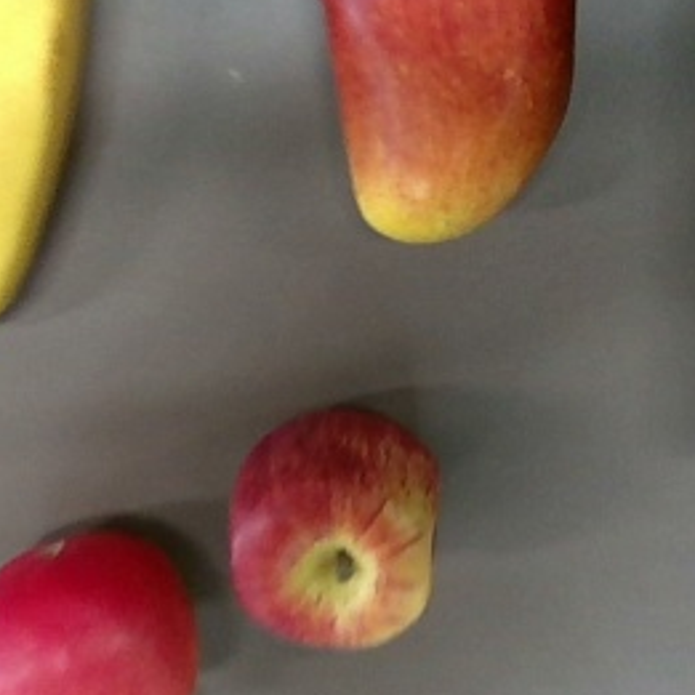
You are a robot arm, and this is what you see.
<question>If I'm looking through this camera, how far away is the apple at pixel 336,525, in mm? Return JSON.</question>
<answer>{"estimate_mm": 298}</answer>
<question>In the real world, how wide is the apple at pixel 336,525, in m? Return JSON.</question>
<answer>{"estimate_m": 0.061}</answer>
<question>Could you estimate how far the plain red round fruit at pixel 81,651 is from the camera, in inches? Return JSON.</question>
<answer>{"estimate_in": 12.8}</answer>
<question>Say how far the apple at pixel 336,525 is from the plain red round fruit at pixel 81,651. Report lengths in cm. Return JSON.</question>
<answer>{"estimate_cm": 9.4}</answer>
